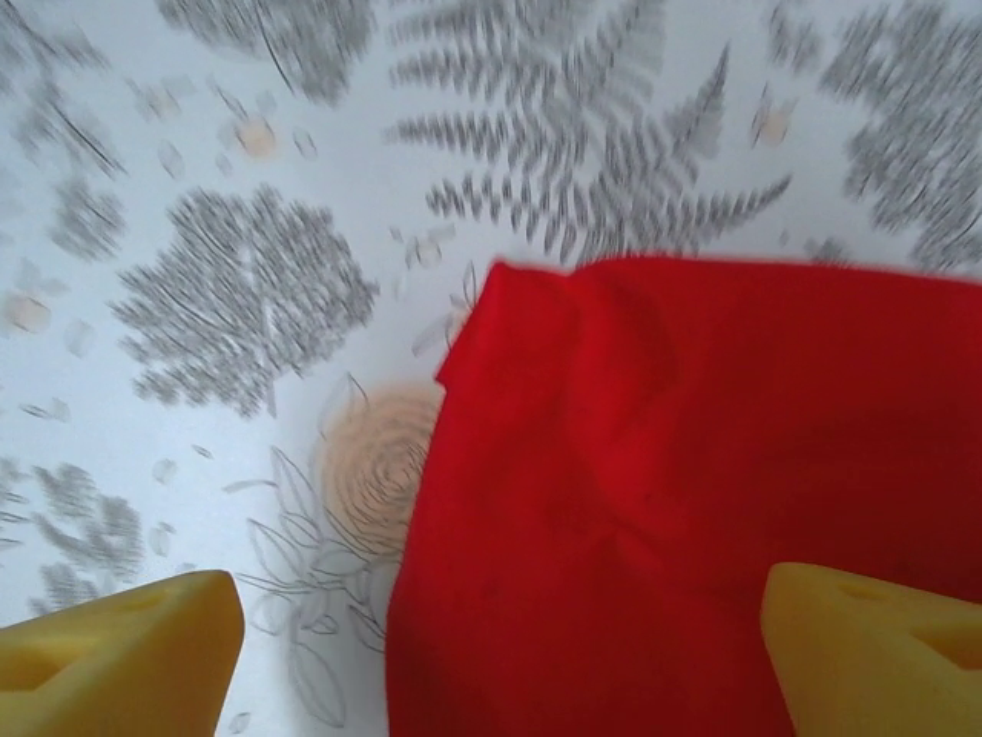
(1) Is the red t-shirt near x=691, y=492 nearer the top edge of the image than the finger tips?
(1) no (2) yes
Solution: (2) yes
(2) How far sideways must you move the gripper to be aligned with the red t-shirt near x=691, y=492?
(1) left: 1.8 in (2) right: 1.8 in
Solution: (2) right: 1.8 in
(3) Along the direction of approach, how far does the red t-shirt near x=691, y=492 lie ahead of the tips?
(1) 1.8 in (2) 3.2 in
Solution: (1) 1.8 in
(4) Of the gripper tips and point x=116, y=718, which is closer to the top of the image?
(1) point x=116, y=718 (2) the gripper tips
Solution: (2) the gripper tips
